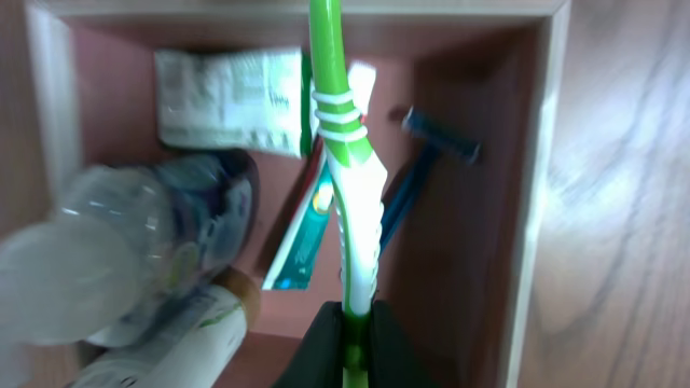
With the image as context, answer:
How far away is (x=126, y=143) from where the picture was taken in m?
0.180

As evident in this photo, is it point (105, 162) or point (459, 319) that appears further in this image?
point (459, 319)

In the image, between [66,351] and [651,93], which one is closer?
[66,351]

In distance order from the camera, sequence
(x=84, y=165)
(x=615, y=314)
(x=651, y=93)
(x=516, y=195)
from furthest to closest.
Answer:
(x=615, y=314) > (x=651, y=93) > (x=84, y=165) > (x=516, y=195)

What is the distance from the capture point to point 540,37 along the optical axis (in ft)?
0.390

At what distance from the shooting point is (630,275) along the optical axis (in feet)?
0.686

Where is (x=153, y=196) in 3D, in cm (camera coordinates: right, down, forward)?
(-7.6, 0.1, 13.6)

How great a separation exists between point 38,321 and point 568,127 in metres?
0.254

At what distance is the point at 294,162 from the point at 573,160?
167 mm

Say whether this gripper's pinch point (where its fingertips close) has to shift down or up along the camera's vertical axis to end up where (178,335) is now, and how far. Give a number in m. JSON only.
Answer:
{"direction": "down", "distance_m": 0.034}

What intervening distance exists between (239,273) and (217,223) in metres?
0.076

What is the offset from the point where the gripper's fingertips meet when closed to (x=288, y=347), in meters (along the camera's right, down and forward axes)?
(-0.039, 0.070, 0.140)

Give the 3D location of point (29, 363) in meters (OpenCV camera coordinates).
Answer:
(-0.268, 0.143, 0.293)

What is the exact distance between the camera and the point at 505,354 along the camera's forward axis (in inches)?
5.38

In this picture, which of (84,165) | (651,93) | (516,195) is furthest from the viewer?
(651,93)

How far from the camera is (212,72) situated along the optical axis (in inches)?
7.63

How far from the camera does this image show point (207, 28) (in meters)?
0.151

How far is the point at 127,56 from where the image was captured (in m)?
0.175

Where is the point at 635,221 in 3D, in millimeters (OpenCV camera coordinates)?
(169, 16, 204)

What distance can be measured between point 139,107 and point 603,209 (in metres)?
0.270

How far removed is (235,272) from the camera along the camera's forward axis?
0.239 metres

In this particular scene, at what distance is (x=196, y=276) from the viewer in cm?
17.1

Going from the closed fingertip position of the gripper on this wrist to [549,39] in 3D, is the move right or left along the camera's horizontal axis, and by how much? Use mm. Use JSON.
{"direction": "right", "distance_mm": 67}

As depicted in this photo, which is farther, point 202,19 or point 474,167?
point 474,167

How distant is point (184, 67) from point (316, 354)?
0.186 metres

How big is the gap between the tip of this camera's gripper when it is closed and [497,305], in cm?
8.5

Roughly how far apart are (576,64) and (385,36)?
117 millimetres
